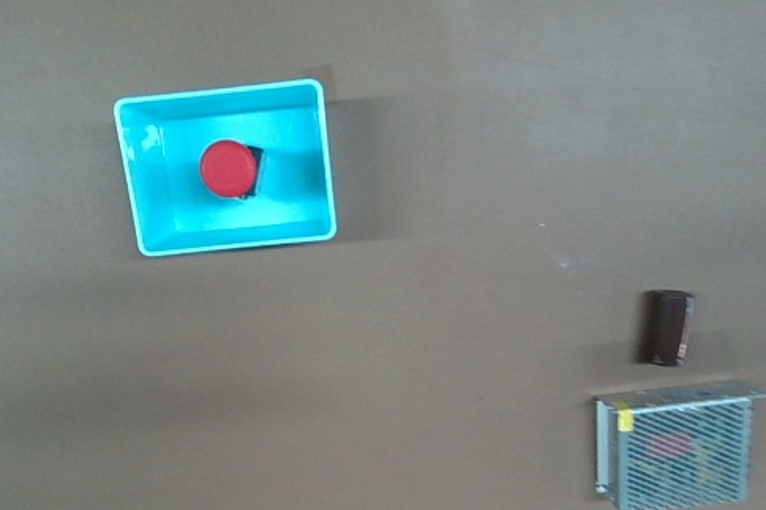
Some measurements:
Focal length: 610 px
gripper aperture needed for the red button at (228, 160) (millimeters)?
40
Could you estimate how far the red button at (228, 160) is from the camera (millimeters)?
424
